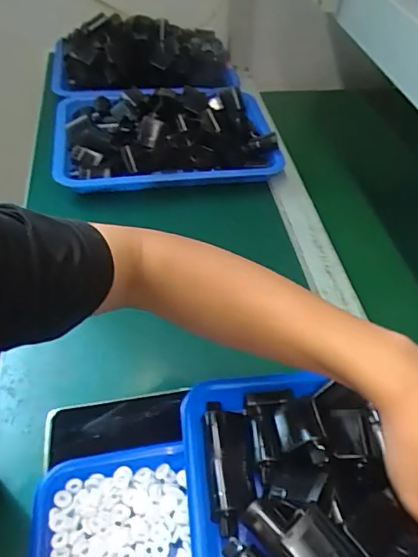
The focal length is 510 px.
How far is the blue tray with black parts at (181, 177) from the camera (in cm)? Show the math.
Endpoints: (51, 161), (284, 156)
True size ≈ 36.1 cm
Size in pixels = √((284 - 51)² + (161 - 156)²) = 233 px
Distance from the camera = focal length · true size / size in pixels = 510 · 36.1 / 233 = 79.0 cm
